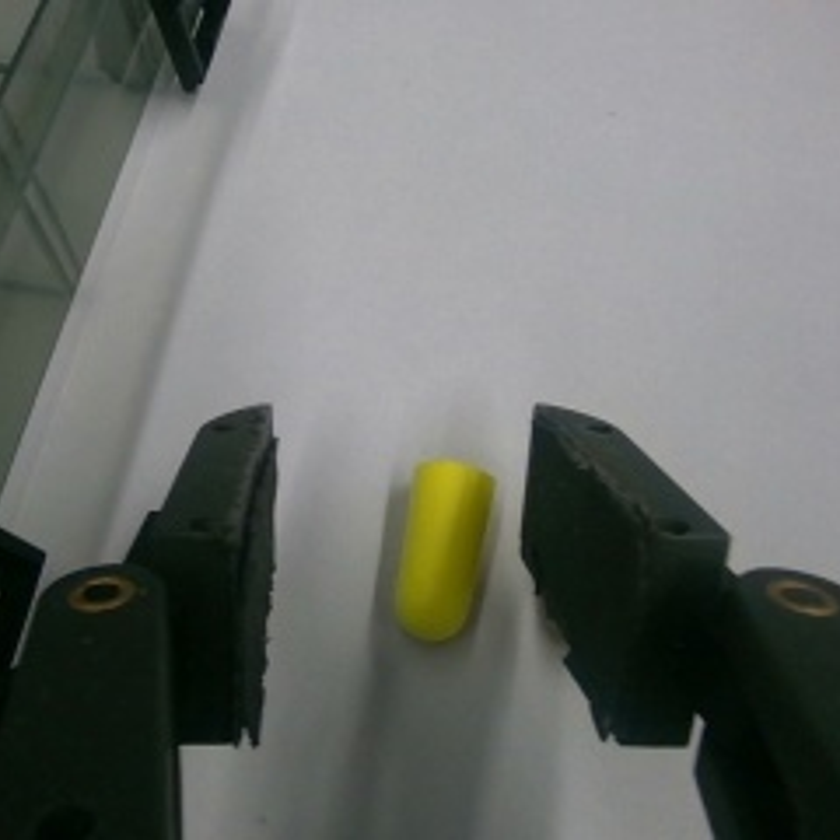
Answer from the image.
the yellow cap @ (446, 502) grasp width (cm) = 1.1
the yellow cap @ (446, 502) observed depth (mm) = 111
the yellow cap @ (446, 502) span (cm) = 2.6
